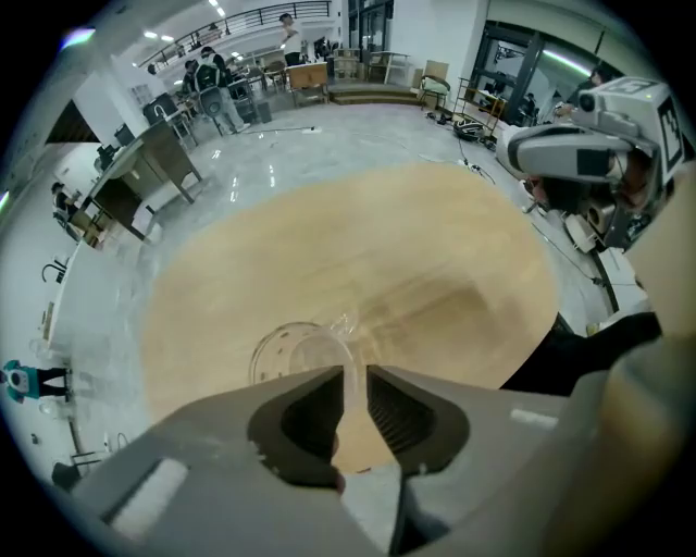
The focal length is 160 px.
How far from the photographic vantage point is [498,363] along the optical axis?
0.585 feet

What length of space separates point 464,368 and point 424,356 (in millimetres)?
62

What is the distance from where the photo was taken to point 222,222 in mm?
280

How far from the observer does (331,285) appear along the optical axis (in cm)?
22.8

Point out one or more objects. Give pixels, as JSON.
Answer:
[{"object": "clear cup", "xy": [290, 351]}]

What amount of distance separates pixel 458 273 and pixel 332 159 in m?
1.364

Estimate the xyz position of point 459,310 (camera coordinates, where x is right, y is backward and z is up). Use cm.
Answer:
(15.4, -21.3, -3.7)

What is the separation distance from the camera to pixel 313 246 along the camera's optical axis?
25.4 centimetres

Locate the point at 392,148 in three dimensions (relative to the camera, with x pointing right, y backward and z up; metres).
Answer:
(0.351, -1.205, 1.224)

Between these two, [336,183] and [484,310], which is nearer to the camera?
[484,310]

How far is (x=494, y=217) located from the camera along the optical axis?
0.290 m

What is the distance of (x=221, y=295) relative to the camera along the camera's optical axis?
8.68 inches

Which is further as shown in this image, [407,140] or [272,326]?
[407,140]

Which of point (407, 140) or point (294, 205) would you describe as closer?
point (294, 205)

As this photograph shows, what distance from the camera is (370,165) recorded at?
108.2cm

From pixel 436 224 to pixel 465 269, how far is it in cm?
9.8

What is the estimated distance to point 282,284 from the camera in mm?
228

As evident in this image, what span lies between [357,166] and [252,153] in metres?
1.122
